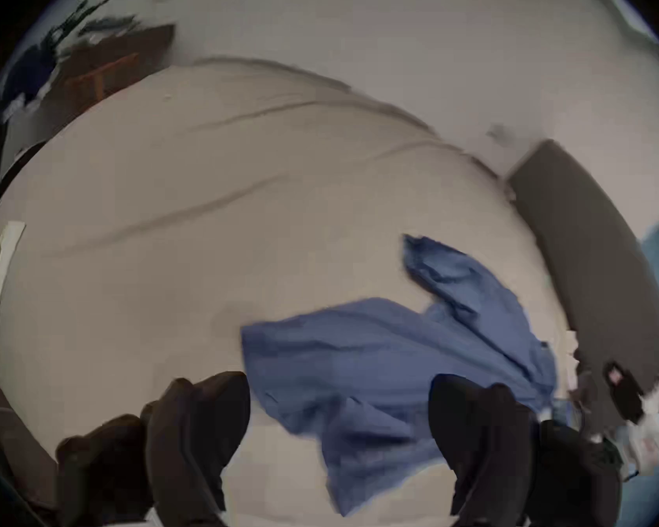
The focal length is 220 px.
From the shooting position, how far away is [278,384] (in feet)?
0.621

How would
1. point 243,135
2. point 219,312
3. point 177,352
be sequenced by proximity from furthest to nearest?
point 243,135 > point 219,312 > point 177,352

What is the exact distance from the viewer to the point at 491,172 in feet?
3.640

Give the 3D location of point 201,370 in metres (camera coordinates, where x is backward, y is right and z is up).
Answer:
(-0.171, -0.122, -0.098)

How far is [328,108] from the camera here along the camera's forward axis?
61.4 centimetres

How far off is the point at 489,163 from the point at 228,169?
1.462 m

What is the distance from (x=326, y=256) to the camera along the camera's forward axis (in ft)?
0.974

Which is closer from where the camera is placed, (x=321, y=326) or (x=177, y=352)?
(x=177, y=352)

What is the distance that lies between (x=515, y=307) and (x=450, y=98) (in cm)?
110.3

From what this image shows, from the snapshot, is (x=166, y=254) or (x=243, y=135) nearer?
(x=166, y=254)

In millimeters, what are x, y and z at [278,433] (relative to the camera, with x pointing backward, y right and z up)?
(-163, -49, -156)

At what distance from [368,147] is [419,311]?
447mm

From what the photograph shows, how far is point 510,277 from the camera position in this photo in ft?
1.628

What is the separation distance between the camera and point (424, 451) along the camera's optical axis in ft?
0.611

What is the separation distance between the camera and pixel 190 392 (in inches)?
2.46

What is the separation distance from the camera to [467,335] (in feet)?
1.029

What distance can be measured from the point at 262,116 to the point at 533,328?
2.935 feet

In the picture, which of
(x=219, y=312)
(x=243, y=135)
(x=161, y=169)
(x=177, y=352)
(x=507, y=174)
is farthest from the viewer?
(x=507, y=174)

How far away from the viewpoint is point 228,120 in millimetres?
399

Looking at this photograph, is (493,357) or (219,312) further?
(493,357)

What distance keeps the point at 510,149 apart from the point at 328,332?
1522 millimetres

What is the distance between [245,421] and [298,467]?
0.135m

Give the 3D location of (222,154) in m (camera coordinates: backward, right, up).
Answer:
(-0.334, -0.188, 0.191)
